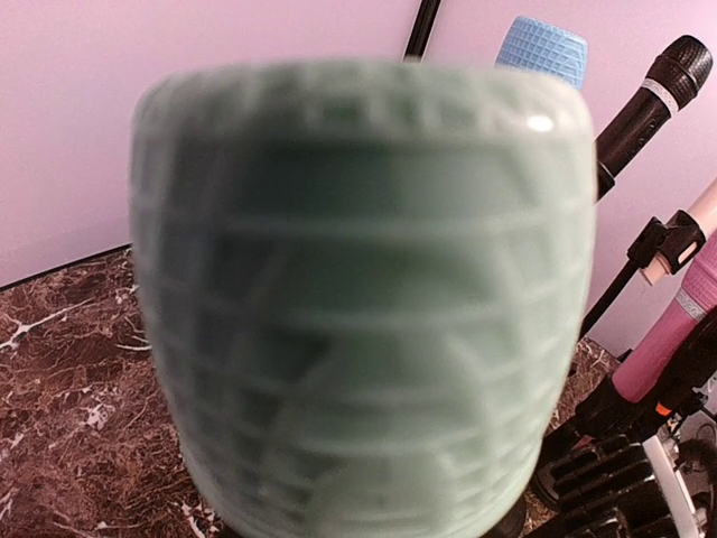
Prompt: Work out how far the spot at pixel column 660, row 355 is from the camera's viewpoint. [m] Roughly is fine. Answer in a sentence.
Response: The estimated depth of the spot at pixel column 660, row 355 from the camera is 0.21 metres.

Prompt: If you measured from the camera, would the spot at pixel column 208, row 45 or the spot at pixel column 77, row 67 be closer? Answer in a sentence.
Response: Of the spot at pixel column 208, row 45 and the spot at pixel column 77, row 67, the shallower in depth is the spot at pixel column 77, row 67.

Prompt: How far away does the spot at pixel column 57, row 427 sit from the point where this was shot in m? Roughly is fine. Answer in a sentence.
Response: Looking through the camera, the spot at pixel column 57, row 427 is about 0.28 metres away.

Prompt: Camera distance of the spot at pixel column 655, row 90 in m? Roughly is fine. Answer in a sentence.
Response: The spot at pixel column 655, row 90 sits 0.20 metres from the camera.

Prompt: Give the depth of the spot at pixel column 62, row 61 relative to the camera. [m] Roughly is fine. Answer in a sentence.
Response: The distance between the lens and the spot at pixel column 62, row 61 is 0.31 metres.

Prompt: Depth reading at the spot at pixel column 62, row 344 in m? Roughly is fine. Answer in a sentence.
Response: As far as I can tell, the spot at pixel column 62, row 344 is 0.35 metres from the camera.

Prompt: distance from the spot at pixel column 62, row 61 to the spot at pixel column 660, row 355 in m? Roughly is fine. Answer in a sentence.
Response: The direct distance between the spot at pixel column 62, row 61 and the spot at pixel column 660, row 355 works out to 0.65 metres.

